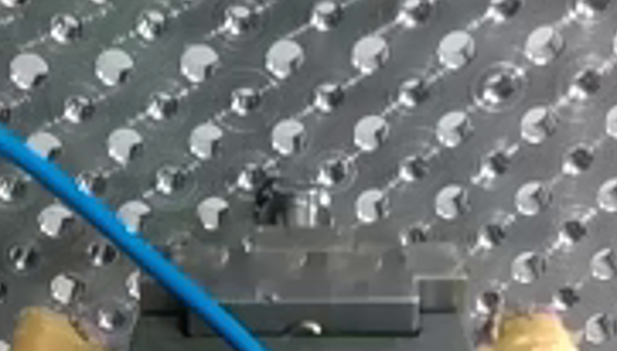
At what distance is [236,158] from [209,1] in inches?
1.55

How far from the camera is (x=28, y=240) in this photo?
25.7 centimetres

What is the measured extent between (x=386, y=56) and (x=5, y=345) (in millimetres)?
127

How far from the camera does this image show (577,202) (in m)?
0.257

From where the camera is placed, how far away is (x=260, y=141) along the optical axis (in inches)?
9.74

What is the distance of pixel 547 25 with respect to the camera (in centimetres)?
23.7

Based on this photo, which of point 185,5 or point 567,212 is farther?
point 567,212

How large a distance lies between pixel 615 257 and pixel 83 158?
13.7cm

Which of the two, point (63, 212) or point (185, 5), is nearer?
point (185, 5)

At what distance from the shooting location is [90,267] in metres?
0.260

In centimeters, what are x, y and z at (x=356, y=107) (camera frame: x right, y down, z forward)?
(1.1, -1.6, 24.4)

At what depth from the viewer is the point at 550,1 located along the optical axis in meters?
0.234

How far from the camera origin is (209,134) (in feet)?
0.812

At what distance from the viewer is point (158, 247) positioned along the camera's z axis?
0.855 ft

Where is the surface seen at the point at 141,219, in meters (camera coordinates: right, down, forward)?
(-0.042, 0.011, 0.255)

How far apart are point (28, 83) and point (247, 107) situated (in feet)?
0.169
